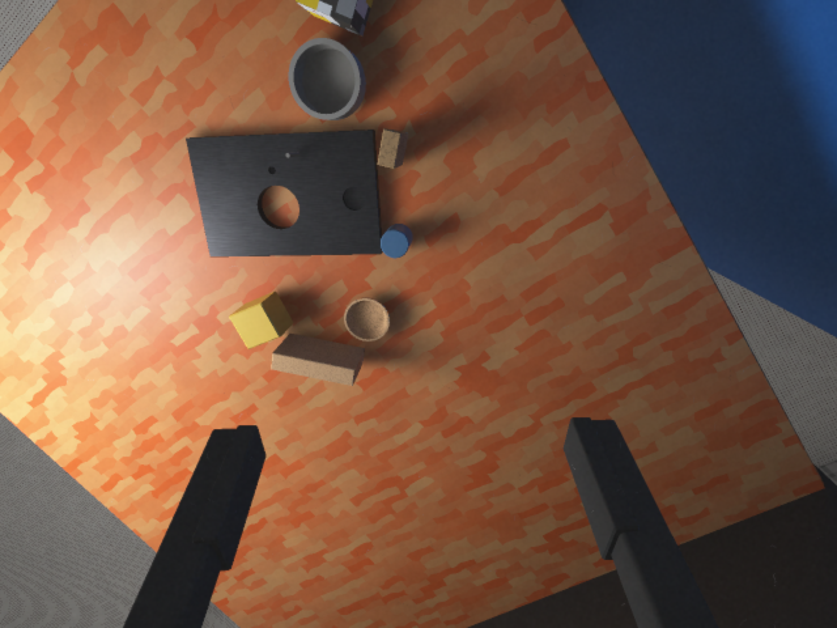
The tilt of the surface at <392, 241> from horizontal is 0 degrees.
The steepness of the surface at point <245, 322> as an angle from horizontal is 0 degrees.
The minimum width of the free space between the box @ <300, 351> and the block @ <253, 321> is 1 cm.
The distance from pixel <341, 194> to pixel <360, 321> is 15 cm.
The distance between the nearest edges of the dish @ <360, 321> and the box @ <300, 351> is 2 cm.
